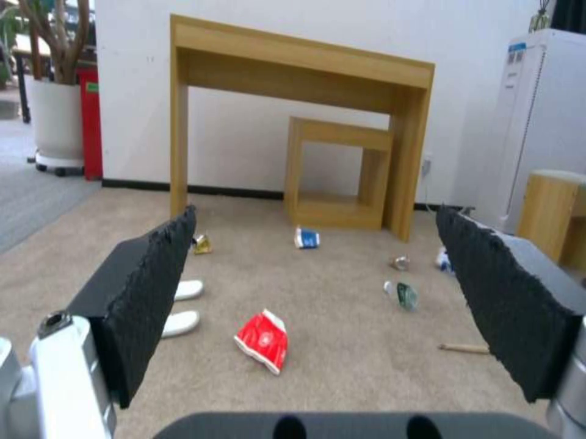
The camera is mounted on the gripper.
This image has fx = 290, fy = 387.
The red snack bag at pixel <264, 338> is approximately 0.14 m in width.
The Euclidean distance from the blue-white cup at pixel <307, 238> to the white appliance at pixel <538, 122> measures 1.58 m.
Of the white appliance at pixel <538, 122> and the red snack bag at pixel <264, 338>, the camera is closer to the red snack bag.
The range from the camera to the blue-white cup at pixel <307, 238> is 1.48 m.
